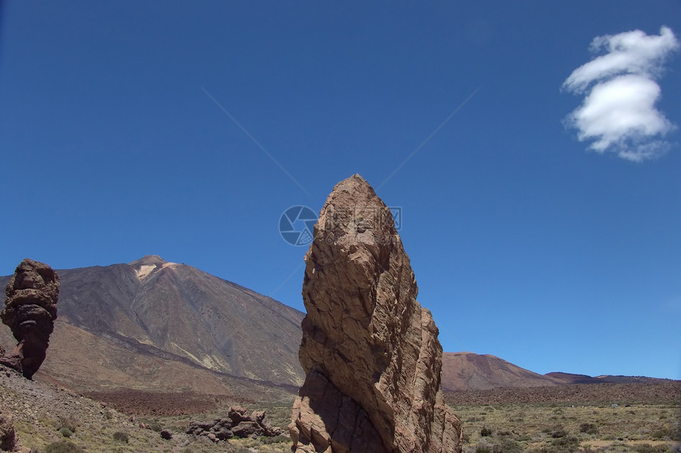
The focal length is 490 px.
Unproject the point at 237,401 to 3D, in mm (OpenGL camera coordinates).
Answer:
(-14826, -25302, -70938)

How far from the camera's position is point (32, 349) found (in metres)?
25.6

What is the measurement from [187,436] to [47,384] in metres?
8.20

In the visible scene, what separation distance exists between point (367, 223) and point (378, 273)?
1512 mm

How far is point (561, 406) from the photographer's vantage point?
44094 millimetres

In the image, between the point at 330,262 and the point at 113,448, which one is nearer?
the point at 330,262

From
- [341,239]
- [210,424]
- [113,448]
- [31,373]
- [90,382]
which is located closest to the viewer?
[341,239]

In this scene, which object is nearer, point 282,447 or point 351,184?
point 351,184

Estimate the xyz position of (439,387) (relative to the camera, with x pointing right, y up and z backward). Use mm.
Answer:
(3253, -5330, -16188)

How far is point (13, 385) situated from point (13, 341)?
223 feet

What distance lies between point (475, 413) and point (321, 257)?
34793mm

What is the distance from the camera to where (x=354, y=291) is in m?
13.5

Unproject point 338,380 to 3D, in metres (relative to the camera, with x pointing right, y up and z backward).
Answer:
(-0.06, -4.53, -14.39)

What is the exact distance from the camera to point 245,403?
68.0 metres

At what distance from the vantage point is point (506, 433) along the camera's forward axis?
28.4 metres

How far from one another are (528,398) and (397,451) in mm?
50802

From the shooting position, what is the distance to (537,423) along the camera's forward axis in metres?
32.6

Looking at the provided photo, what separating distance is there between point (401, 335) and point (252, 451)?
15322 mm

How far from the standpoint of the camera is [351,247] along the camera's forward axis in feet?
44.2

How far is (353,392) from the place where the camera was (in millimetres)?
14102

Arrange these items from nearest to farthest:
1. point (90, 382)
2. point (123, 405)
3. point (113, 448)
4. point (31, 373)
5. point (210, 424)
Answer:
point (113, 448), point (31, 373), point (210, 424), point (123, 405), point (90, 382)

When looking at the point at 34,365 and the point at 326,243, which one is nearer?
the point at 326,243

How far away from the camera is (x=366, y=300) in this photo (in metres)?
13.4
